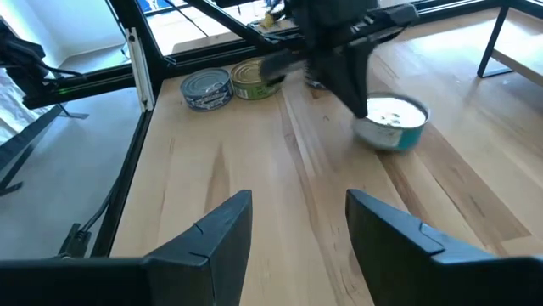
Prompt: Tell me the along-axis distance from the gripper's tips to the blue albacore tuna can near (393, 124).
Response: Approx. 0.206 m.

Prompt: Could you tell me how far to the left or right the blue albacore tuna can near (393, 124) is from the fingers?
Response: Right: 0.119 m.

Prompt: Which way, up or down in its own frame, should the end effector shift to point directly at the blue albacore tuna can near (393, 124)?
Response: Down.

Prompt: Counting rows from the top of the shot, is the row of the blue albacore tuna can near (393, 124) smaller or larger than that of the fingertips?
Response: Smaller.

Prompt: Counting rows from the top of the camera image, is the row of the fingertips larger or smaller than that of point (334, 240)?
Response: Smaller.

